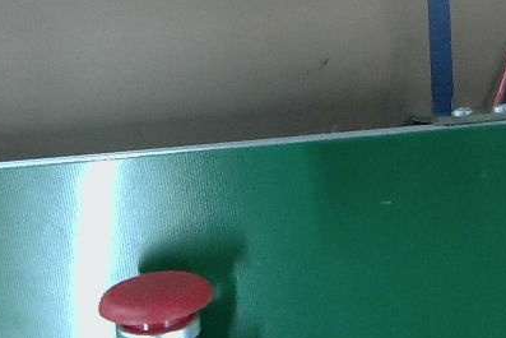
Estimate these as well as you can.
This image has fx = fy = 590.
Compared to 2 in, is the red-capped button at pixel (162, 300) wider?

No.

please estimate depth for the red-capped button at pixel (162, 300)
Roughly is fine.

The red-capped button at pixel (162, 300) sits about 8 in away.

